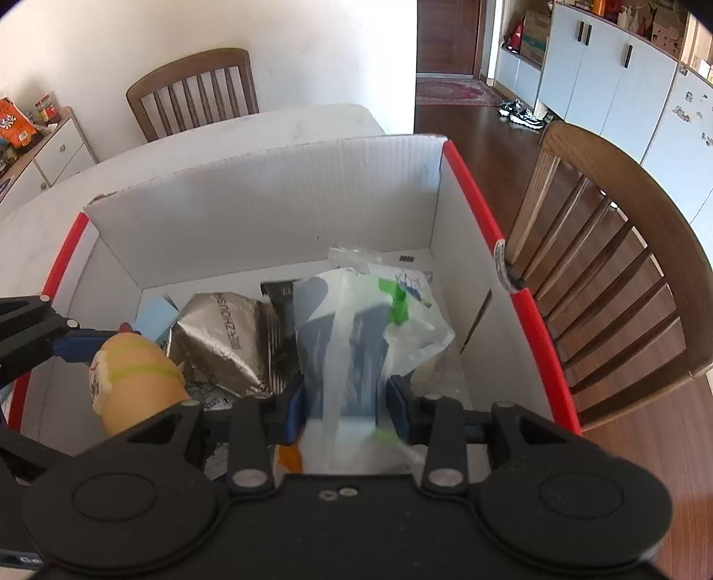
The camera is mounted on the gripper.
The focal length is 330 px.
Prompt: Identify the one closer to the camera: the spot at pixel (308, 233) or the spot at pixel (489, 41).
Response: The spot at pixel (308, 233).

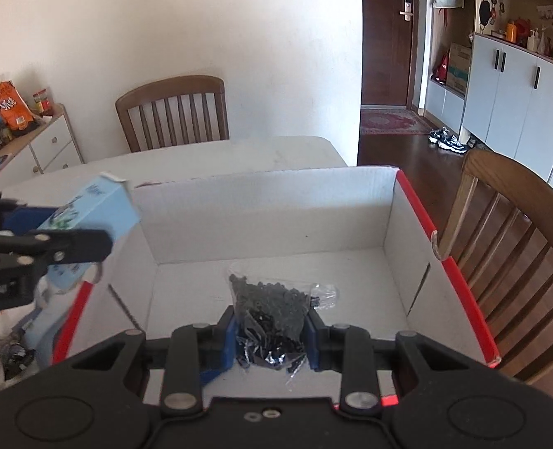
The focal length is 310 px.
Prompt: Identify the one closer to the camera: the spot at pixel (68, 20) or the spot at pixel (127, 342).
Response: The spot at pixel (127, 342).

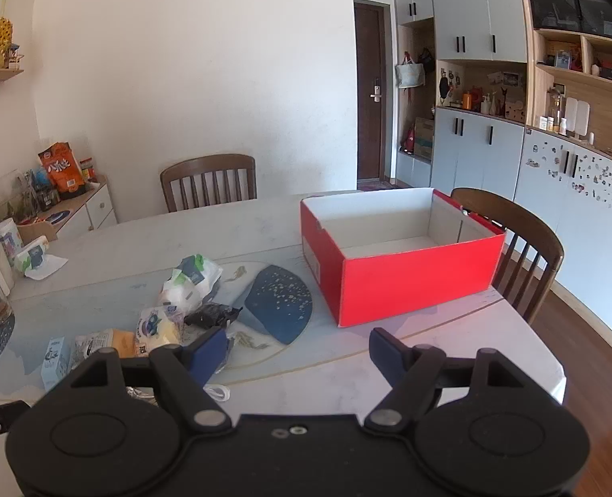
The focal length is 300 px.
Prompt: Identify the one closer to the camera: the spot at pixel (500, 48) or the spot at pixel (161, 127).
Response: The spot at pixel (161, 127).

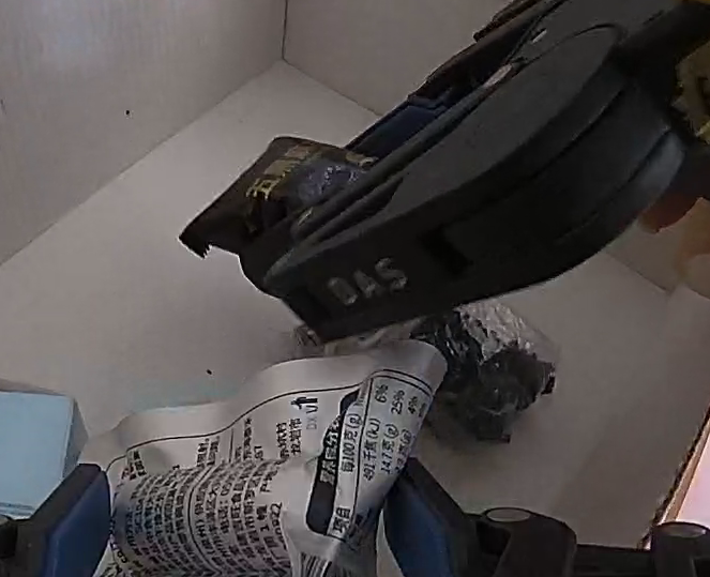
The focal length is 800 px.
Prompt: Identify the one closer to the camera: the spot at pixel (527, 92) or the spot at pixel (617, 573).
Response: The spot at pixel (617, 573).

